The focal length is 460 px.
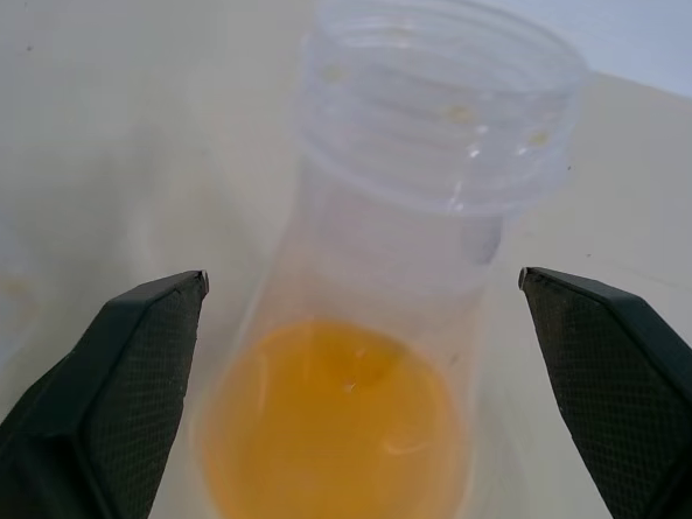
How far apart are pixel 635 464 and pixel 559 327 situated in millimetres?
27

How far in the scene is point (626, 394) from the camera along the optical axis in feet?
0.221

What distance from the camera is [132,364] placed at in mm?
65

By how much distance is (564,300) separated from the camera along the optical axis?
0.281 feet

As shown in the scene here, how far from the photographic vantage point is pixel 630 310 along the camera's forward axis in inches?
2.82

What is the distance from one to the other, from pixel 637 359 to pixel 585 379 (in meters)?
0.013

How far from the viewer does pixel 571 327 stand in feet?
0.271

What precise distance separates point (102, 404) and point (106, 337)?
11 millimetres

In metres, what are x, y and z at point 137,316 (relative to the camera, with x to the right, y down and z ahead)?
(-0.032, 0.009, 0.070)

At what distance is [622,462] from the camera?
6.8 centimetres

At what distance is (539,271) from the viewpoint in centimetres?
9.8

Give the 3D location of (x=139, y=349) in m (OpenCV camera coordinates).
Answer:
(-0.030, 0.013, 0.067)

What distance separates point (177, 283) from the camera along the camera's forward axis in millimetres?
87

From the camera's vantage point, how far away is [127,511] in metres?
0.063

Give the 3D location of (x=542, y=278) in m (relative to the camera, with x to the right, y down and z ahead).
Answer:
(0.041, 0.004, 0.096)
